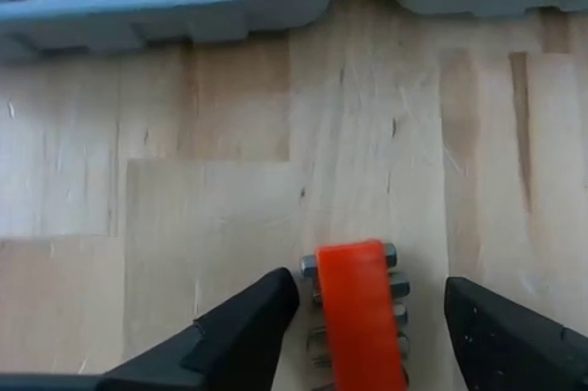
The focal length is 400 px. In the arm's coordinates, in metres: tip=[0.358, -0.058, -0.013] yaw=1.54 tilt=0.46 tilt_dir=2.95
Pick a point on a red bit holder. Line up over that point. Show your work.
Red bit holder: pixel (359, 338)
Spot straight below the gripper: (363, 294)
Gap right in the image ≈ -0.004 m
Gap up in the image ≈ -0.009 m
Image right, in the arm's axes = (cos(yaw), sin(yaw)) = (cos(1.54), sin(1.54)) = (0.031, 1.000)
Image up, in the arm's axes = (-sin(yaw), cos(yaw)) = (-1.000, 0.031)
Move = gap right × image right + gap up × image up = -0.004 × (0.031, 1.000) + (-0.009) × (-1.000, 0.031) = (0.009, -0.004) m
Goal = tip + move = (0.358, -0.058) + (0.009, -0.004) = (0.367, -0.062) m
Distance to move = √(0.009² + (-0.004)²) = 0.010 m
Lined up before moving (within 0.02 m)? 0.010 < 0.02, so yes
